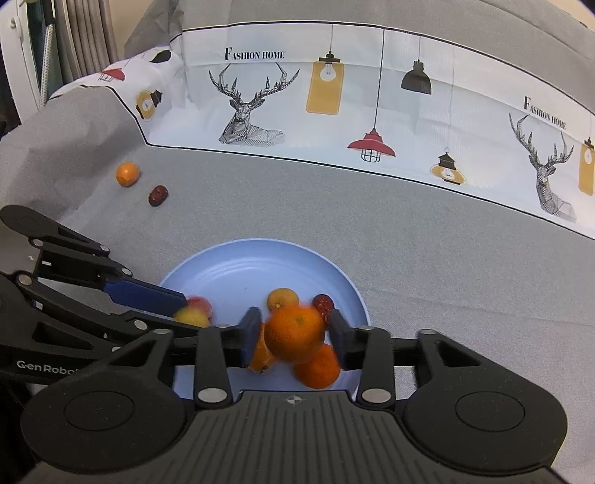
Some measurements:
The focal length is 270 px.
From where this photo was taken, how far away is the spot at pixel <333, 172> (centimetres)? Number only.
40.7
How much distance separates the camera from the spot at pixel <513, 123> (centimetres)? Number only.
37.2
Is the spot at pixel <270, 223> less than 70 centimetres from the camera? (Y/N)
Y
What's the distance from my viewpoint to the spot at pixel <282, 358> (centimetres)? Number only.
13.5
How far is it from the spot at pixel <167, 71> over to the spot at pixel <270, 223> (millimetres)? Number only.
453
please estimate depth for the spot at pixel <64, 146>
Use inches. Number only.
11.7
